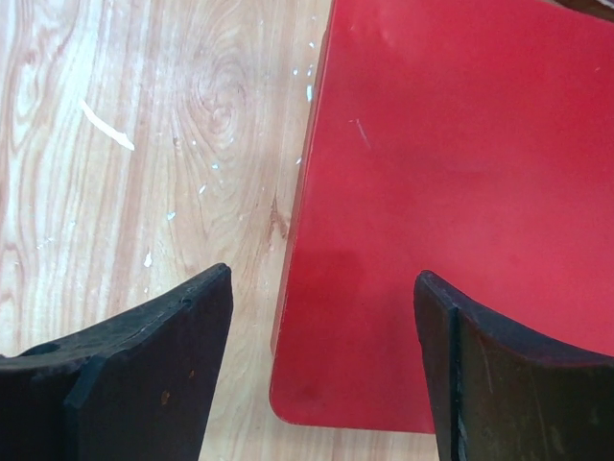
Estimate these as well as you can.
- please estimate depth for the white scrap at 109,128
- Approximately 21.5 centimetres.
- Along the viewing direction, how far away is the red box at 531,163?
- Around 16.9 centimetres.
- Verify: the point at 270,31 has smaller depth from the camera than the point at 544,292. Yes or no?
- no
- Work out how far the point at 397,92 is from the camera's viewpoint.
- Maybe 15.9 centimetres.
